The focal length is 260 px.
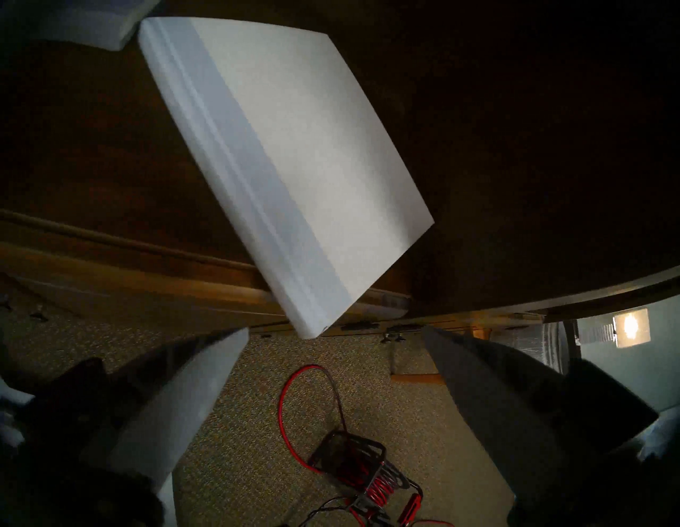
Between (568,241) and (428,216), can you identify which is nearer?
(568,241)

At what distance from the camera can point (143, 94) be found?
0.137 m

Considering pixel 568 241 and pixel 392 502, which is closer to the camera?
pixel 568 241

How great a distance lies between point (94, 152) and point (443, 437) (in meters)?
1.861

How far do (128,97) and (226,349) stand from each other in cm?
16.4

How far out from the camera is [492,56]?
0.805ft

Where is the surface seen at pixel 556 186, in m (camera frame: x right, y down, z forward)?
(0.178, -0.061, 0.182)

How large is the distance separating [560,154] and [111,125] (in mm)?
322

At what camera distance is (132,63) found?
13.3cm

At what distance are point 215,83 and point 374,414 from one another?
1310 millimetres

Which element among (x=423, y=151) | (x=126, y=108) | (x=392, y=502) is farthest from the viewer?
(x=392, y=502)

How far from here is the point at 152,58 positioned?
0.426 feet

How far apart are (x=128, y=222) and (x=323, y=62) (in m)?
0.221

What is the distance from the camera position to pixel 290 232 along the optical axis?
156mm

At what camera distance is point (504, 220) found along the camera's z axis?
21.2 cm

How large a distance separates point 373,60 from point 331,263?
0.936 feet

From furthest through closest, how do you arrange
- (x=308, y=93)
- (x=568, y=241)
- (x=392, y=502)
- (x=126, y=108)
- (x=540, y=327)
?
(x=392, y=502) → (x=540, y=327) → (x=308, y=93) → (x=568, y=241) → (x=126, y=108)

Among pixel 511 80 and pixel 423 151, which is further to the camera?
pixel 423 151

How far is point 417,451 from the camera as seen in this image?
1246 millimetres

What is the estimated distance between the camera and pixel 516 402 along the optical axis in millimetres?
60

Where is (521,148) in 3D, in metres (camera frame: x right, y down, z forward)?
(0.170, -0.103, 0.211)

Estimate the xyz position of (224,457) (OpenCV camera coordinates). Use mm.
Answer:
(-354, 625, 727)

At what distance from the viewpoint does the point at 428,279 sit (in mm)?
258
